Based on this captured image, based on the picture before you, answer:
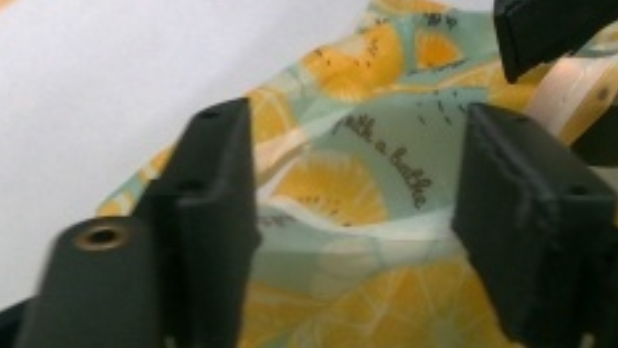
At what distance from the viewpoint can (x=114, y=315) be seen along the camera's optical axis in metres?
0.065

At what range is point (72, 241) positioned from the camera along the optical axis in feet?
0.258

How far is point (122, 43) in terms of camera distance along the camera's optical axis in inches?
11.80

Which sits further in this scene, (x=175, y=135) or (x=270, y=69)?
(x=270, y=69)

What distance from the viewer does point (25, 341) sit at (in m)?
0.061

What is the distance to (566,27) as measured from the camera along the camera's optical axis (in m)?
0.155

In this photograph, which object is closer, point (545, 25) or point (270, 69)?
point (545, 25)

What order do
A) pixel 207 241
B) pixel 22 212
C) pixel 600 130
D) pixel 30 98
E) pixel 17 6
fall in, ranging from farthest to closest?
pixel 17 6
pixel 30 98
pixel 22 212
pixel 600 130
pixel 207 241

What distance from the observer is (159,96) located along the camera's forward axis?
286mm

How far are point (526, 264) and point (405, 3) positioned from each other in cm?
27.8

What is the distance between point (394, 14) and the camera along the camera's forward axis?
327 millimetres

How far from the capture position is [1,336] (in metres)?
0.075

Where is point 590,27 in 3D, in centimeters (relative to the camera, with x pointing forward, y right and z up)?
(15.8, 7.8, 4.0)

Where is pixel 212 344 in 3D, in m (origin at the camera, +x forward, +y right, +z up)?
(0.088, -0.015, -0.026)

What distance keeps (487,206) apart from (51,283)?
6.8cm

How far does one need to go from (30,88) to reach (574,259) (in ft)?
0.877
